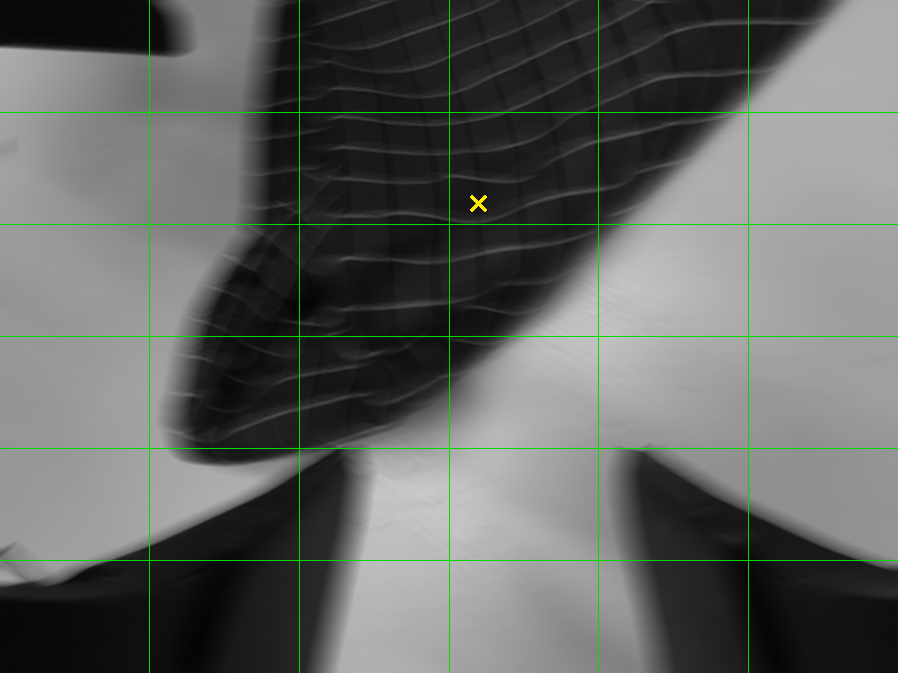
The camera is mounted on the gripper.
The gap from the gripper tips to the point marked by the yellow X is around 14 cm.
